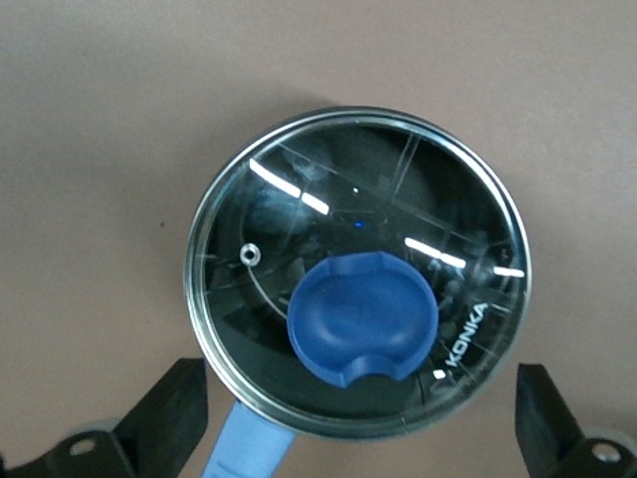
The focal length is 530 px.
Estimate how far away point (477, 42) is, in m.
0.330
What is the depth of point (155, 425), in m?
0.117
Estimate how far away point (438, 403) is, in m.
0.271
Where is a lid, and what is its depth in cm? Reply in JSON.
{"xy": [359, 257], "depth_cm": 21.1}
